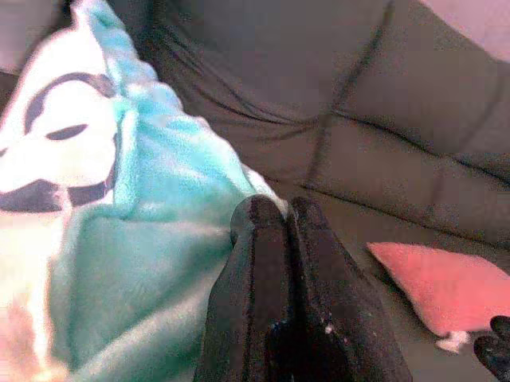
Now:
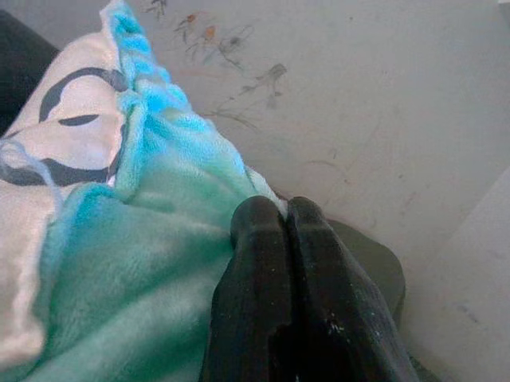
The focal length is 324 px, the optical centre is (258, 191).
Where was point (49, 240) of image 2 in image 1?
moved
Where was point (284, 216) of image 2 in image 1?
on the gripper
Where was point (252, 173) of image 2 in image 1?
moved
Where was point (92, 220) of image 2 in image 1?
moved
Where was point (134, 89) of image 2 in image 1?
moved
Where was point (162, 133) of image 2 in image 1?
moved
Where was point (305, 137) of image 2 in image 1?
out of view
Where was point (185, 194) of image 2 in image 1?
moved
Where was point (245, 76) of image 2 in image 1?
out of view
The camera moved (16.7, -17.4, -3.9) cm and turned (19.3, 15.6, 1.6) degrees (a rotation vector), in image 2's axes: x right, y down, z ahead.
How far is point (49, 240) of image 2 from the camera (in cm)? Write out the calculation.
In image 1: it moved, so can't triangulate
Estimated depth ≈ 6.8 cm
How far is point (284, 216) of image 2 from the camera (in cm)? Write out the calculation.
In image 1: it moves with the camera, so can't triangulate
Estimated depth ≈ 8.8 cm
